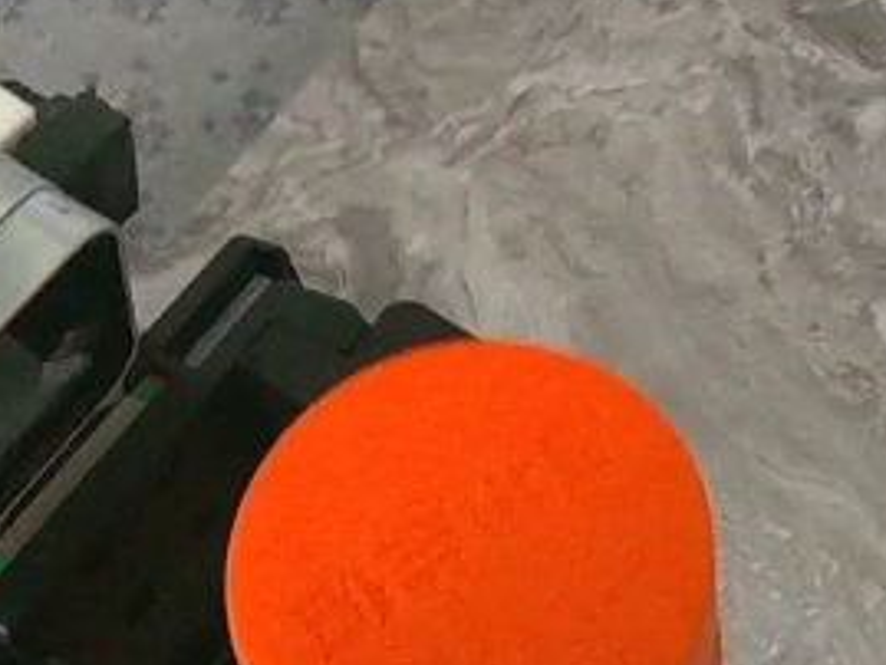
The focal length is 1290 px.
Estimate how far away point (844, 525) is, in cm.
46.3
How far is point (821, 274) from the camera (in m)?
0.533
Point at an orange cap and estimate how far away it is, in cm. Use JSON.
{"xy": [469, 574], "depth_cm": 12.9}
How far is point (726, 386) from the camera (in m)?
0.523
